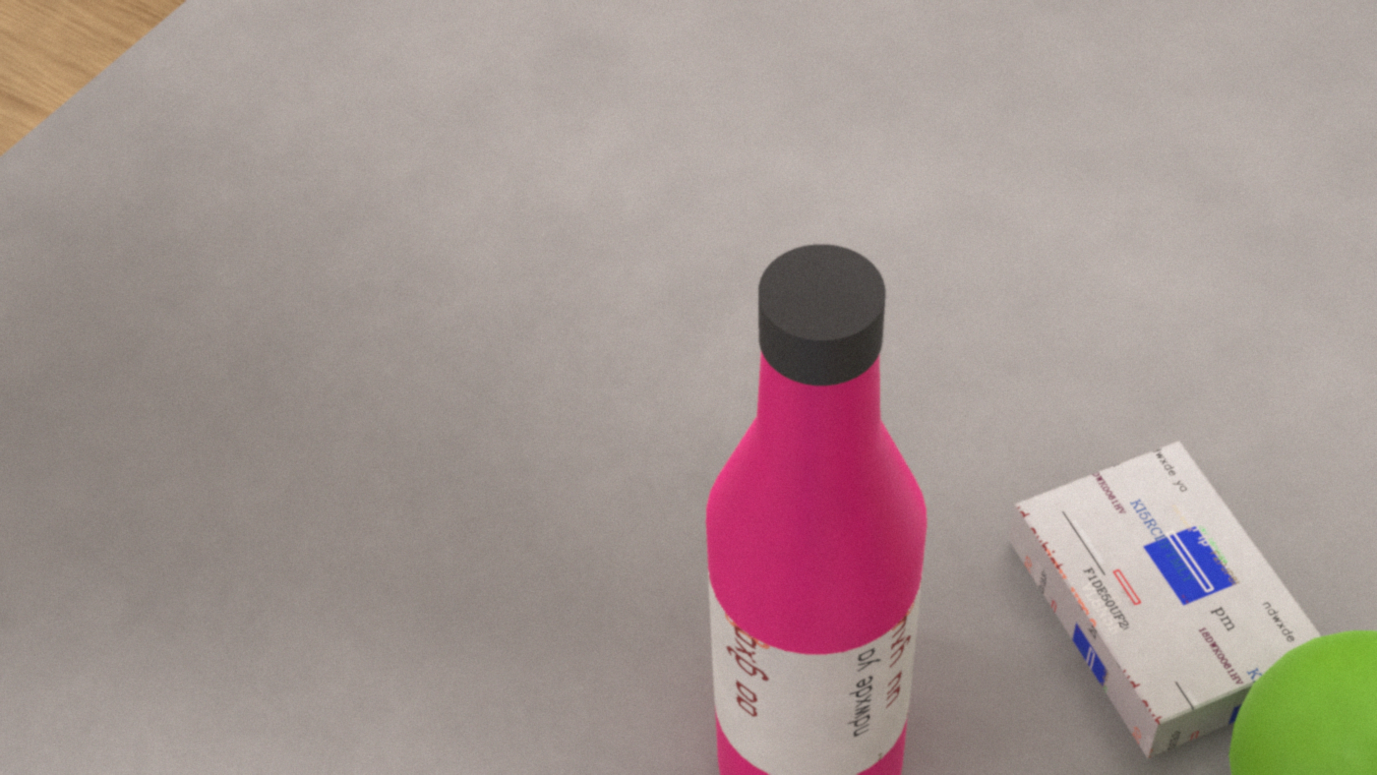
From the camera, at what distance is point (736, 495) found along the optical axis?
1.736ft

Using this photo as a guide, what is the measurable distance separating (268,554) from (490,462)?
0.280 ft

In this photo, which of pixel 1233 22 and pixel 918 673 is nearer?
pixel 918 673

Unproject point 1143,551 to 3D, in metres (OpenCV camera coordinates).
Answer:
(0.151, 0.055, 0.673)

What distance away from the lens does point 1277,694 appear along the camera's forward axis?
59.6 cm

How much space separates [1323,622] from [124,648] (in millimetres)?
407

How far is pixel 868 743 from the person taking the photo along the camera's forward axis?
0.597 m

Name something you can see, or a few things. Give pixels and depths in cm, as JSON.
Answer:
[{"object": "box", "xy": [1160, 593], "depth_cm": 66.3}]

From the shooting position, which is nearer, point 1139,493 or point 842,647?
point 842,647

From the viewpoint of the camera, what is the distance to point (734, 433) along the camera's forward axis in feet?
2.426

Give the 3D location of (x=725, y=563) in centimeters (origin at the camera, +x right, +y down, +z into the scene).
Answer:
(1.0, 4.7, 53.9)

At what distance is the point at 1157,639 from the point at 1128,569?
0.027 m

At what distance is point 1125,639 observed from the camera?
0.653 m

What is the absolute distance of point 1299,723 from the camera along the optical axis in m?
0.584

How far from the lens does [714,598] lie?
0.563 meters

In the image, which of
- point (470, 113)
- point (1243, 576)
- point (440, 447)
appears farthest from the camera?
point (470, 113)

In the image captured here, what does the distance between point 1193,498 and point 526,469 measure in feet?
0.770

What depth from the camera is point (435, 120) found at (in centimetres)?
84.6
